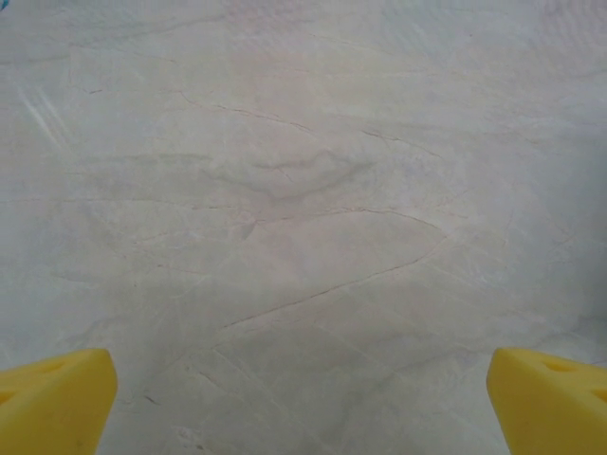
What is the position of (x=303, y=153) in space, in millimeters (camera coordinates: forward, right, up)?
(229, 4, 47)

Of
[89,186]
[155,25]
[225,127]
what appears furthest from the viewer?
[155,25]

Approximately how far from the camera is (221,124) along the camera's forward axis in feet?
0.814

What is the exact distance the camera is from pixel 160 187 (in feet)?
0.710

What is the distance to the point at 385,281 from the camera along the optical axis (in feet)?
0.578

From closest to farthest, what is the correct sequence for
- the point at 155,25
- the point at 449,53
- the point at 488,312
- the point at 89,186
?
the point at 488,312 < the point at 89,186 < the point at 449,53 < the point at 155,25

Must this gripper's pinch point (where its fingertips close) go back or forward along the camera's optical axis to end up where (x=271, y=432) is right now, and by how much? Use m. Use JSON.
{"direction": "forward", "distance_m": 0.048}

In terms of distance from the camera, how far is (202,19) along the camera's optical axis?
33.8cm

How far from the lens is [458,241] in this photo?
0.618ft

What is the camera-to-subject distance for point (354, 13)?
0.336 m

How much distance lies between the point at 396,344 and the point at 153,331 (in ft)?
0.351

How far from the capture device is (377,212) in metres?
0.201

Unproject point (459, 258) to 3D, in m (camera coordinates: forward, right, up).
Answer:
(0.183, 0.079, -0.015)

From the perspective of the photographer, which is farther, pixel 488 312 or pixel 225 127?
pixel 225 127

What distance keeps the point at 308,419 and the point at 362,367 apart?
3.0 centimetres

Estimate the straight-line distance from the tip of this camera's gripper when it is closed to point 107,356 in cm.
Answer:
4.8

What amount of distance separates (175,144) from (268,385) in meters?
0.160

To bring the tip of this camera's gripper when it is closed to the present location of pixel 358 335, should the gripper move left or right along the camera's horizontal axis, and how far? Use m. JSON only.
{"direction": "right", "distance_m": 0.025}

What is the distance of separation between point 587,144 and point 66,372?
285mm

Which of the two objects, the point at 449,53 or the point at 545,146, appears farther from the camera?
the point at 449,53

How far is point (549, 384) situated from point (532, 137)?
20.8 cm

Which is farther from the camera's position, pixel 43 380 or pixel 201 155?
pixel 201 155

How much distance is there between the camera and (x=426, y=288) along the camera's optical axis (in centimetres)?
17.4

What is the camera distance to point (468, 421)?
14.1cm

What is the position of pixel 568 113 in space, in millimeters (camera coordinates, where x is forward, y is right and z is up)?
(245, 180, 77)

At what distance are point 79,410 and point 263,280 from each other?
10.4 cm

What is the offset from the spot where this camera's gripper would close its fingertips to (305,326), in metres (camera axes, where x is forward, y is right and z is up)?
(0.072, 0.003, -0.008)
